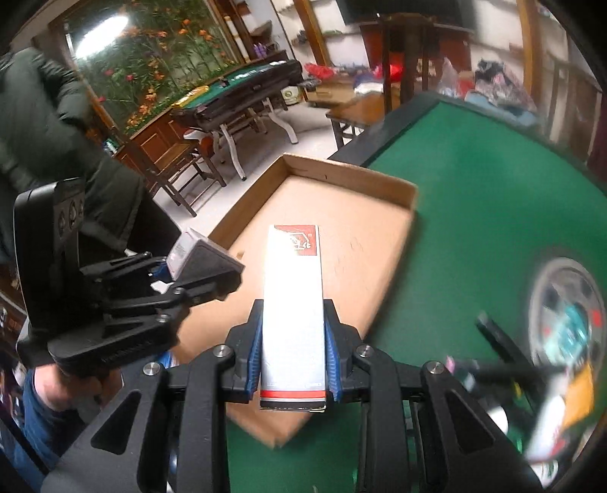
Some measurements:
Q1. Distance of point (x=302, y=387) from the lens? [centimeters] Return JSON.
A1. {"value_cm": 8.0}

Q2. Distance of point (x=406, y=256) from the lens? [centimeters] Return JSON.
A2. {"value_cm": 21.7}

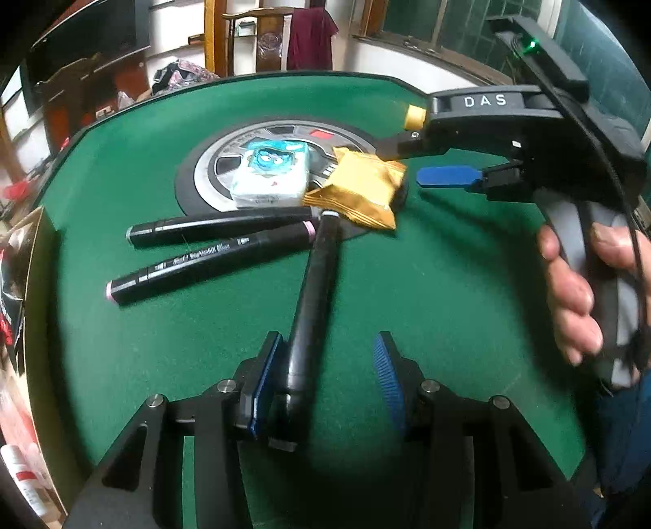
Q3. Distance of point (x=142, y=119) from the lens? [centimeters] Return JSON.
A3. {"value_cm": 29.0}

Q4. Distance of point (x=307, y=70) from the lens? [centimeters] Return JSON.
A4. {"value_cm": 47.3}

